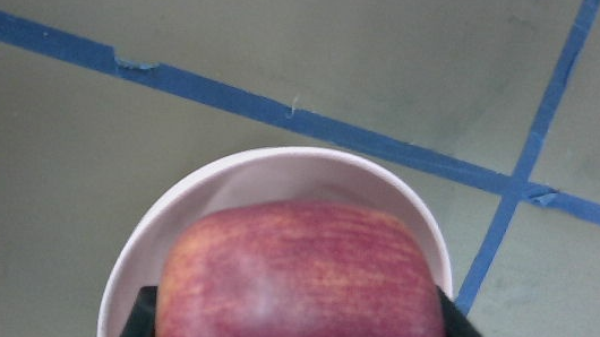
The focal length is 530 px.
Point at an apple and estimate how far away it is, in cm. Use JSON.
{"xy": [300, 333], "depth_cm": 11.1}
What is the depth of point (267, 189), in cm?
17.5
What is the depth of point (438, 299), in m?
0.13
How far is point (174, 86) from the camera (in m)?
0.20
